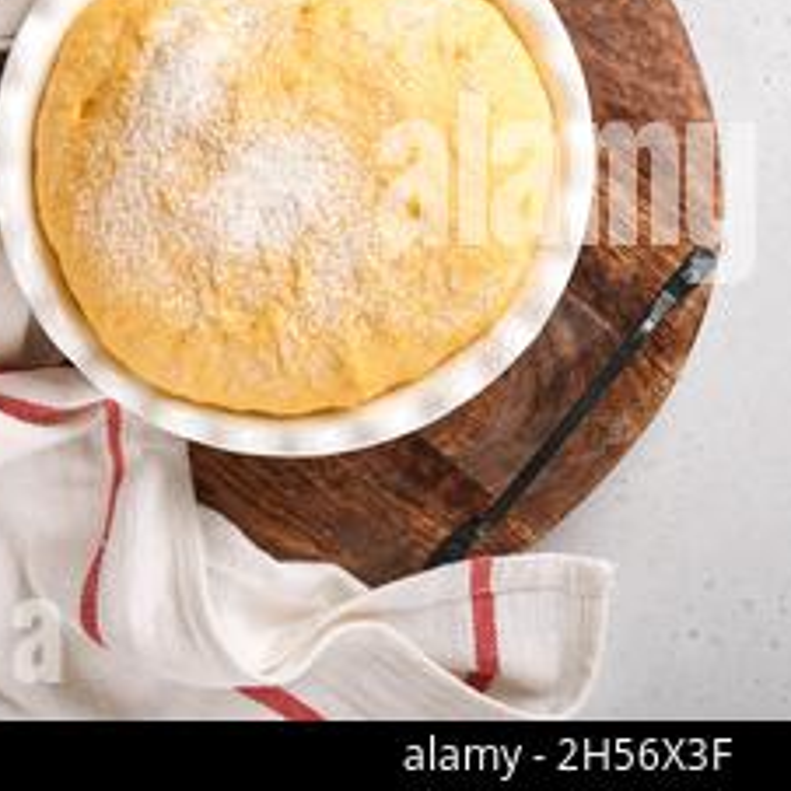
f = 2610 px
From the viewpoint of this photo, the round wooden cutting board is 1241 mm away.
